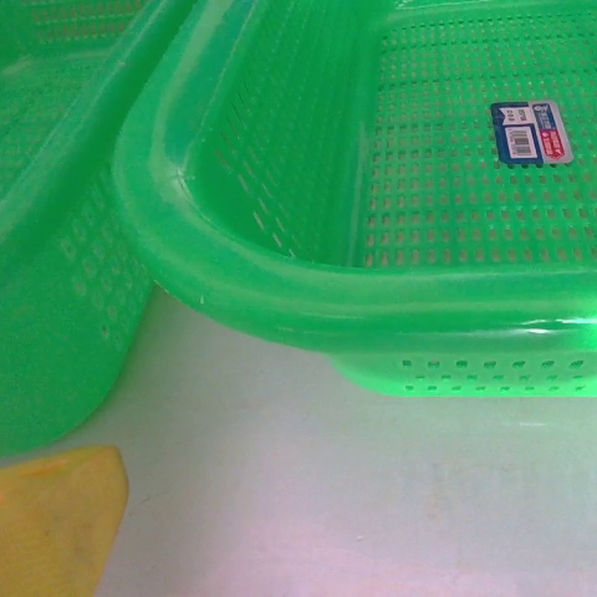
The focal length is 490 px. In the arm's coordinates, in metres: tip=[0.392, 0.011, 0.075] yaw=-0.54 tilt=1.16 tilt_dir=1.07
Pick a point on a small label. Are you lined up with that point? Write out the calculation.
Small label: pixel (532, 132)
Going straight down, the gripper lands at: (384, 549)
Gap right in the image ≈ 0.081 m
Gap up in the image ≈ 0.191 m
Image right, in the arm's axes = (cos(yaw), sin(yaw)) = (cos(-0.54), sin(-0.54)) = (0.858, -0.514)
Image up, in the arm's axes = (-sin(yaw), cos(yaw)) = (0.514, 0.858)
Move = gap right × image right + gap up × image up = 0.081 × (0.858, -0.514) + 0.191 × (0.514, 0.858) = (0.168, 0.122) m
Target = tip + move = (0.392, 0.011) + (0.168, 0.122) = (0.560, 0.133) m
Distance to move = √(0.168² + 0.122²) = 0.208 m
Lined up (within 0.02 m)? 0.208 ≥ 0.02, so no
